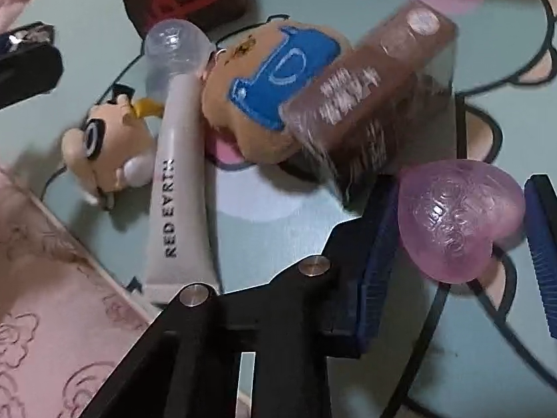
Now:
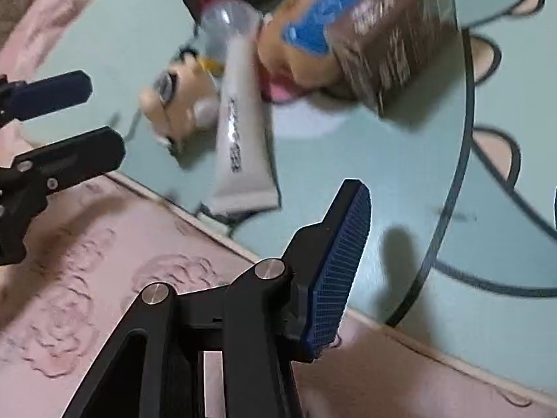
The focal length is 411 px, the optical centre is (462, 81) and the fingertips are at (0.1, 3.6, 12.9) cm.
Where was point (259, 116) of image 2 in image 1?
[200, 186]
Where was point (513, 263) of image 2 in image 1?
[498, 405]
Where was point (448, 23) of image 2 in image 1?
[441, 89]
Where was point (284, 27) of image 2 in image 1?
[232, 82]
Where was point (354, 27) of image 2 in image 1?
[321, 110]
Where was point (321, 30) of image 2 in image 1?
[277, 103]
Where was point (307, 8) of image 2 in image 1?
[263, 59]
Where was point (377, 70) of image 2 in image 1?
[346, 170]
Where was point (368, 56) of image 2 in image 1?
[336, 159]
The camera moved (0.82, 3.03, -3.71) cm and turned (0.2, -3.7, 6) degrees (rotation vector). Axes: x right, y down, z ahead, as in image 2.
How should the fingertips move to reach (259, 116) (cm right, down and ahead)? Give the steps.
Match in image 1: (200, 186)
Lens distortion: too large to triangulate
Depth by eye ≈ 16.0 cm
Right of the camera ≈ -8.6 cm
Down from the camera ≈ 1.5 cm
Offset = (right, down, depth) − fingertips = (-8.6, 1.5, 16.0) − (0.1, 3.6, 12.9) = (-8.7, -2.1, 3.1) cm
Between the fingers? no
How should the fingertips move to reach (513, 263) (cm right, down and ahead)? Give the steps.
Match in image 1: (498, 405)
Lens distortion: too large to triangulate
Depth by eye ≈ 12.4 cm
Right of the camera ≈ 1.7 cm
Down from the camera ≈ 5.9 cm
Offset = (right, down, depth) − fingertips = (1.7, 5.9, 12.4) − (0.1, 3.6, 12.9) = (1.6, 2.3, -0.5) cm
Between the fingers? no
